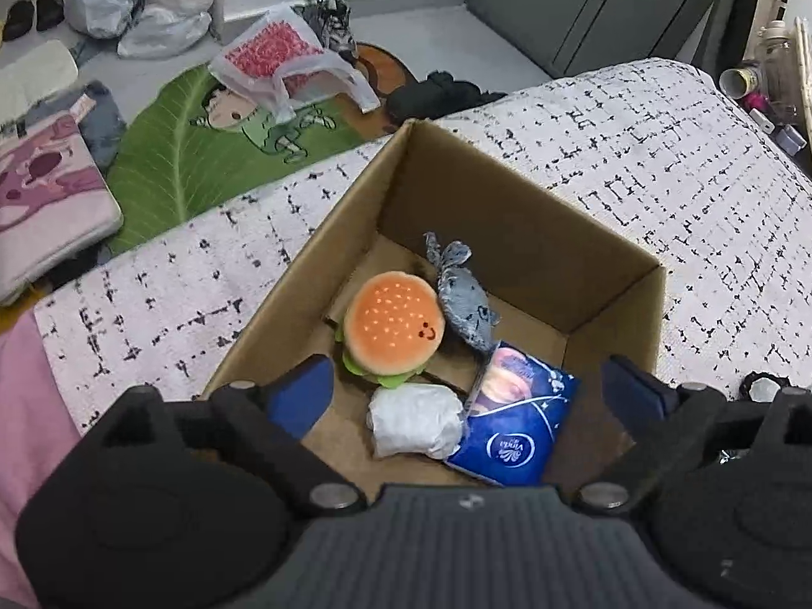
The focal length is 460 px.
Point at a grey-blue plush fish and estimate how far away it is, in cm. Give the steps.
Pixel: (465, 299)
Edges: (442, 246), (487, 356)
Size in pixels = sqrt((487 - 442)^2 + (356 - 246)^2) = 119 px
Real size ≈ 6.3 cm
Depth = focal length * real size / size in pixels = 460 * 6.3 / 119 = 24.4 cm
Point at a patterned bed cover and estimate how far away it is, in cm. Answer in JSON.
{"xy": [692, 184], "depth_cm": 44.1}
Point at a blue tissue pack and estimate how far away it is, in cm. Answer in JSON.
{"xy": [518, 423], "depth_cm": 22.3}
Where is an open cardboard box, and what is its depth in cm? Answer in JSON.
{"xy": [524, 203], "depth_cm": 23.5}
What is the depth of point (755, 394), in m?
0.30
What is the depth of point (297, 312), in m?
0.18
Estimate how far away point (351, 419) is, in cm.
21.8
